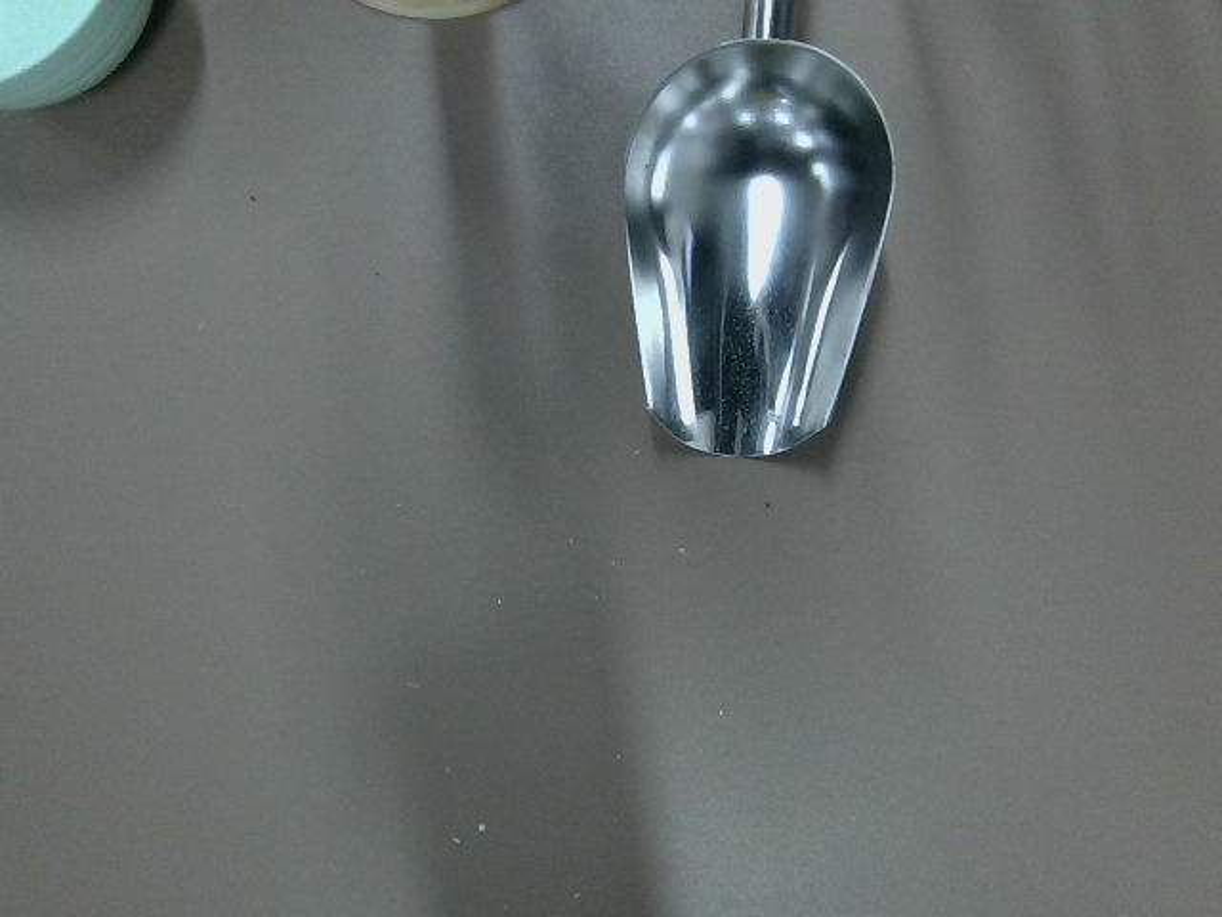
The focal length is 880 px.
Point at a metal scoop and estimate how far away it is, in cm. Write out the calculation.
Position in the image: (760, 172)
Opposite edges: (629, 228), (884, 228)
Apparent size = 884 - 629 = 255 px
True size ~ 9.3 cm
Depth = focal length * true size / apparent size = 880 * 9.3 / 255 = 32.1 cm
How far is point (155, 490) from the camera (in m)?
0.37
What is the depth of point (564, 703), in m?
0.34
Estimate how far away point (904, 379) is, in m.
0.34
